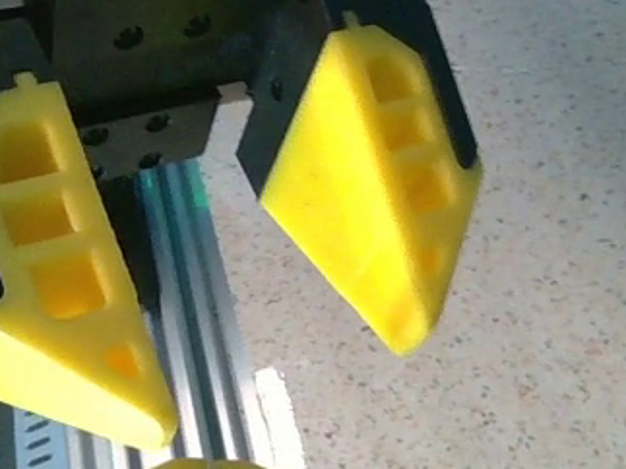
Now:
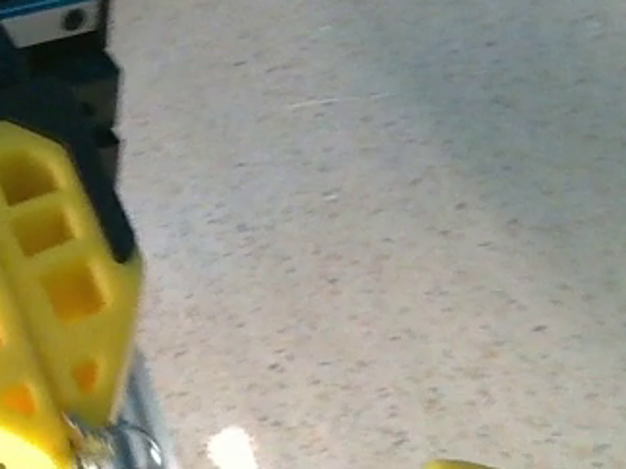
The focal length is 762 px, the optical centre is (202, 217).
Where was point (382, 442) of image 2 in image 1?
[469, 420]
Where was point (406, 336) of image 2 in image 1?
[507, 319]
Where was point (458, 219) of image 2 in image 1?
[579, 210]
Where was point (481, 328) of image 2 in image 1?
[588, 324]
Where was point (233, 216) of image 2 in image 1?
hidden
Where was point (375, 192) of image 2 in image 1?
[493, 170]
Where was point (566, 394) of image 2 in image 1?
out of view
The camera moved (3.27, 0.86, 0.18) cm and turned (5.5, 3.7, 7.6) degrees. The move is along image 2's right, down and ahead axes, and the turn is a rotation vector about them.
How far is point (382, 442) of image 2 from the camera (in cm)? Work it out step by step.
Match in image 1: (469, 420)
Lens distortion: small
Corrected for the turn = (469, 420) rotated by (-5.5, -3.7, -7.6) degrees = (451, 460)
Parallax in x = 451 − 382 = 69 px
Pixels from centre = 451 − 202 = 249 px
Depth = (focal length × move right − pixels from centre × move ahead) / parallax = (762 × 3.27 − 249 × 0.18) / 69 = (2491.74 − 44.82) / 69 = 2446.92 / 69 = 35.5 cm
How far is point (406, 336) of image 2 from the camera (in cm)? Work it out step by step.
Match in image 1: (507, 319)
Lens distortion: small
Corrected for the turn = (507, 319) rotated by (-5.5, -3.7, -7.6) degrees = (471, 353)
Parallax in x = 471 − 406 = 65 px
Pixels from centre = 471 − 202 = 269 px
Depth = (focal length × move right − pixels from centre × move ahead) / parallax = (762 × 3.27 − 269 × 0.18) / 65 = (2491.74 − 48.42) / 65 = 2443.32 / 65 = 37.6 cm
